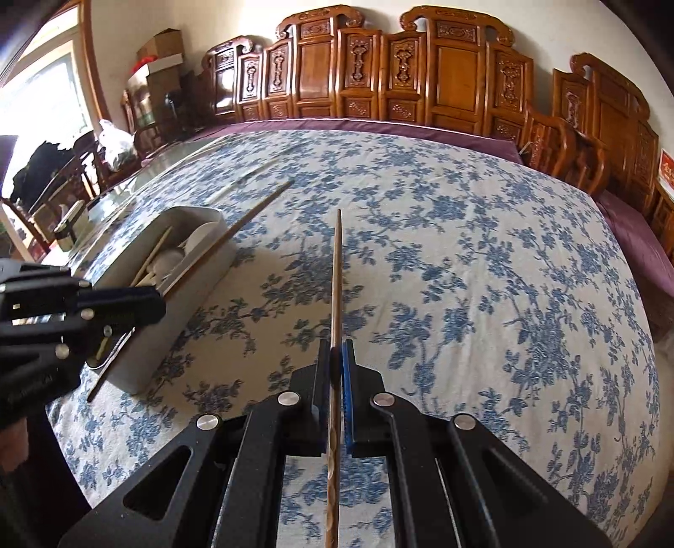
Prompt: Which is further into the scene, the grey utensil tray seen at (198,291) or the surface at (492,215)?
Response: The surface at (492,215).

Prompt: Looking at this photo, what's the depth of the surface at (289,274)?
Response: 0.250m.

Prompt: Of the surface at (532,419) and the surface at (337,159), which lies nearer to the camera?
Response: The surface at (532,419).

Prompt: Between the surface at (182,402) and the surface at (528,420), which is at greater depth?
Response: The surface at (182,402).

Prompt: what is distance between the surface at (528,420) and the grey utensil tray seen at (198,291)
Response: 0.305m.

Prompt: Let me know the depth of the surface at (244,290).
Response: 0.242m.

